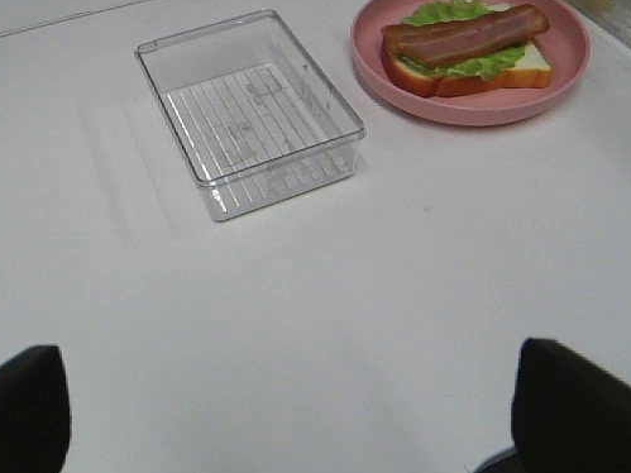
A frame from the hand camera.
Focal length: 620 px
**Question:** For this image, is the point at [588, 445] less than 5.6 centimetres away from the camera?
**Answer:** no

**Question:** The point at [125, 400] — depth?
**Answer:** Around 38.1 centimetres.

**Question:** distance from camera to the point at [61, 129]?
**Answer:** Maybe 54.3 centimetres.

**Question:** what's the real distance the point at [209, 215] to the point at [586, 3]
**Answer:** Roughly 44.2 centimetres in a straight line.

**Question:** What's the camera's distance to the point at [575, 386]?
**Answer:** Depth: 10.1 centimetres.

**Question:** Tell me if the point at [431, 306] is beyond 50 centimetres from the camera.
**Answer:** no

